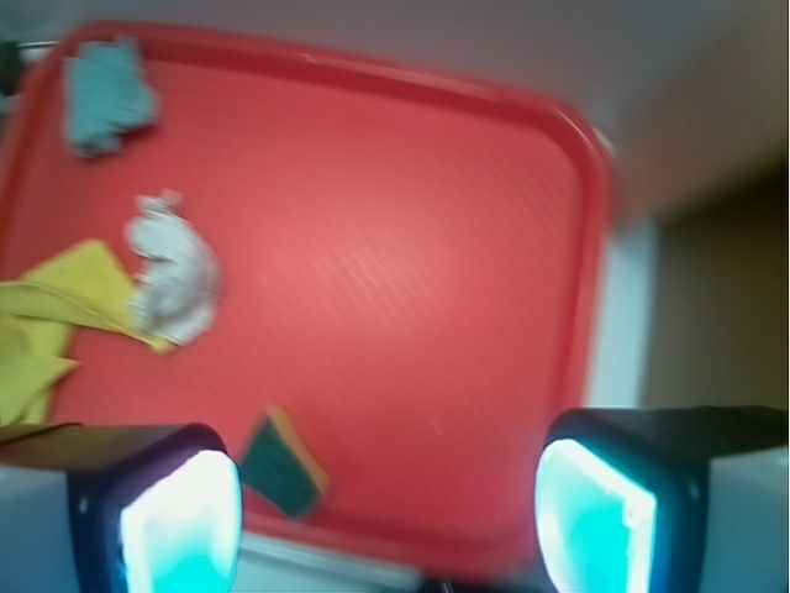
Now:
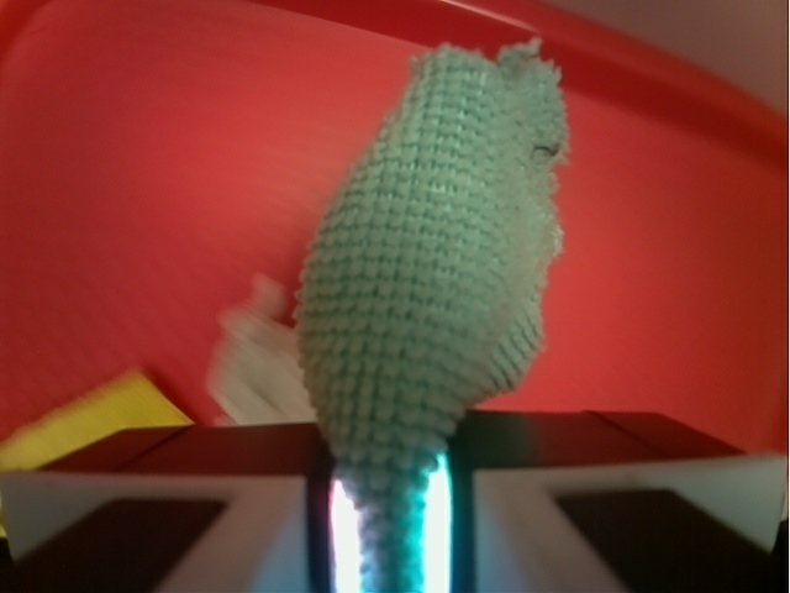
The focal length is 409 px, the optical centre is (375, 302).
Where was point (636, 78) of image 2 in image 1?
[406, 82]
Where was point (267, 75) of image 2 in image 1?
[186, 93]
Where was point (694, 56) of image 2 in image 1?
[447, 63]
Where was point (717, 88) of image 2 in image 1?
[472, 82]
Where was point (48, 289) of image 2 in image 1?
[56, 201]
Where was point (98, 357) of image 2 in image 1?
[74, 239]
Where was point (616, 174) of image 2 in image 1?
[394, 137]
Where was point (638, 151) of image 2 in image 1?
[410, 123]
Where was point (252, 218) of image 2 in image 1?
[169, 163]
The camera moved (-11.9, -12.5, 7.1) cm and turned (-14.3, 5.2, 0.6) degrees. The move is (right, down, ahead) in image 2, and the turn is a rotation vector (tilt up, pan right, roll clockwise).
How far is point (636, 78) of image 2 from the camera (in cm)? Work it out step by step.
Match in image 1: (406, 82)
Lens distortion: too large to triangulate
Depth by eye ≈ 16.8 cm
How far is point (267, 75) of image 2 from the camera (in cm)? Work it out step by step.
Match in image 1: (186, 93)
Lens distortion: too large to triangulate
Depth by eye ≈ 15.2 cm
